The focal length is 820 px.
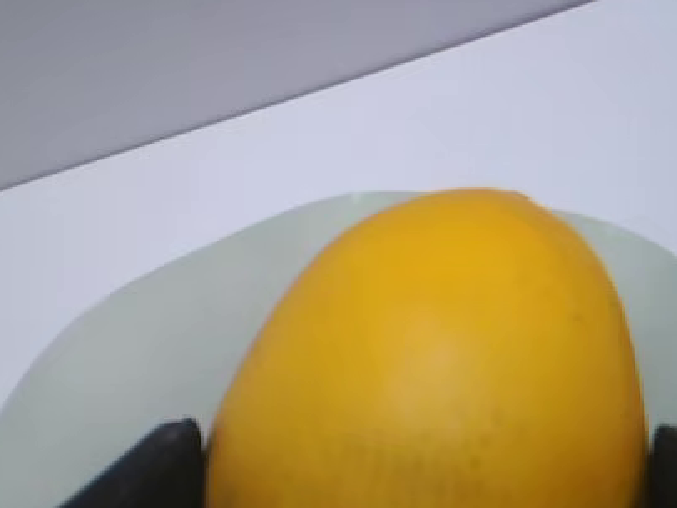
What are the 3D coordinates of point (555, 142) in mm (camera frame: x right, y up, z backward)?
(78, 40, -291)

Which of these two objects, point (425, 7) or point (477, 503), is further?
point (425, 7)

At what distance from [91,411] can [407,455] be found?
0.423 ft

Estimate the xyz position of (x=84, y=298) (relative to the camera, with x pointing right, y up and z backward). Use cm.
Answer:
(-8.2, -1.4, -27.4)

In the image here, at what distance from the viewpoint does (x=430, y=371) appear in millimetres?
91

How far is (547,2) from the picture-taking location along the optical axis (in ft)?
1.066

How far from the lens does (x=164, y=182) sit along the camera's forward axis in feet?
0.978

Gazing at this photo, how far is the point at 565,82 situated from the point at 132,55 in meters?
0.155

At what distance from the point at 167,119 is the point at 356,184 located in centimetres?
7.4

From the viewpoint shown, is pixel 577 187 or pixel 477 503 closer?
pixel 477 503

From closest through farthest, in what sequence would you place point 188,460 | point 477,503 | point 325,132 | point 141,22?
point 477,503, point 188,460, point 141,22, point 325,132

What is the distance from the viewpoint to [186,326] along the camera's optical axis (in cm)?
20.8

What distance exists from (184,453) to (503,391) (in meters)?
0.045

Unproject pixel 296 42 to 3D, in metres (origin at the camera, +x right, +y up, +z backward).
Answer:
(-0.015, 0.076, -0.298)

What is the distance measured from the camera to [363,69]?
1.048ft

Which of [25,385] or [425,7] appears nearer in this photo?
[25,385]

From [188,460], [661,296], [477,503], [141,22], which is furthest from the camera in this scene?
[141,22]

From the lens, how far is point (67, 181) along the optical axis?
0.303 m

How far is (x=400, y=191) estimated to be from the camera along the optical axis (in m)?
0.282

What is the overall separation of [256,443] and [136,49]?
8.16 inches

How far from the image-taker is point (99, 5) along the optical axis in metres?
0.261

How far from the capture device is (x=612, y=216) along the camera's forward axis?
0.271 metres

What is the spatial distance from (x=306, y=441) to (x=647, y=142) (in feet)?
0.762
